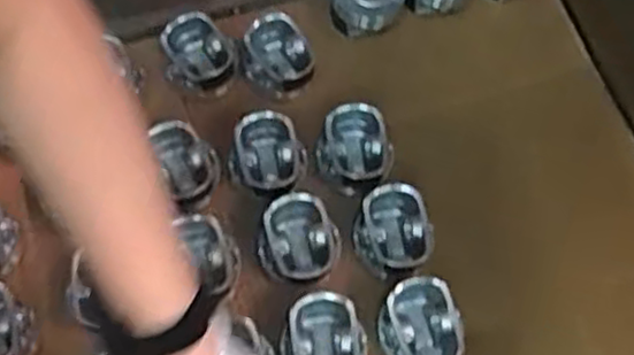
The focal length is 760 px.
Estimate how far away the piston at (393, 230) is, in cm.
72.7
